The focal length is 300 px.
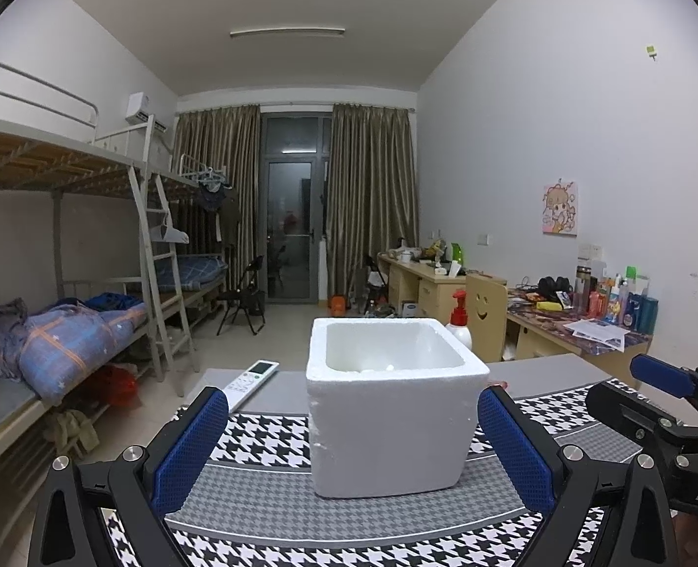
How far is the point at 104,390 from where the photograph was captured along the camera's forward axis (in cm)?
122.6

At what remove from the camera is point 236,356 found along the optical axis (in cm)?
233.1

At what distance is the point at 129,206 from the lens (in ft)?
8.527

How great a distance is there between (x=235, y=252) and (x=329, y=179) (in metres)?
1.506

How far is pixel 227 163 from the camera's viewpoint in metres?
3.478

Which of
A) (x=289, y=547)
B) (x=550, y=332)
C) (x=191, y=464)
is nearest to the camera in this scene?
(x=191, y=464)

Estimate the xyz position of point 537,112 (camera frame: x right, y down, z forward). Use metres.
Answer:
(1.204, -1.128, 1.446)

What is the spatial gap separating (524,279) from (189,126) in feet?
13.951

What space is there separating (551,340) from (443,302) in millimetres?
1051

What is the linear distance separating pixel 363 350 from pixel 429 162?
351.1 cm

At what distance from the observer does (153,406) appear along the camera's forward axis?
146.0 cm

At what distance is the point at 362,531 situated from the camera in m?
0.226

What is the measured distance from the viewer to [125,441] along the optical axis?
109.2 centimetres

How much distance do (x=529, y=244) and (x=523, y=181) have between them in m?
0.433

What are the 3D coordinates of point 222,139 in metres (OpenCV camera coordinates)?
(-1.653, -1.905, 3.417)

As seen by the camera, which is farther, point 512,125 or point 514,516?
point 512,125

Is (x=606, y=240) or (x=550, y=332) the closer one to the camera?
(x=550, y=332)

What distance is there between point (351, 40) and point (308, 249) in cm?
270.5

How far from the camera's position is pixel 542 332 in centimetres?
88.0

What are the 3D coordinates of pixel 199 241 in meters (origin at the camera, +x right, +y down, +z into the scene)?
(-1.940, -0.571, 3.593)

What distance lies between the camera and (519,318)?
1023mm

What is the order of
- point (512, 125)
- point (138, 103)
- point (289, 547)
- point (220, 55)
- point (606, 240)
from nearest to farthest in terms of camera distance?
point (289, 547), point (606, 240), point (512, 125), point (138, 103), point (220, 55)

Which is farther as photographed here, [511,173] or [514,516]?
[511,173]
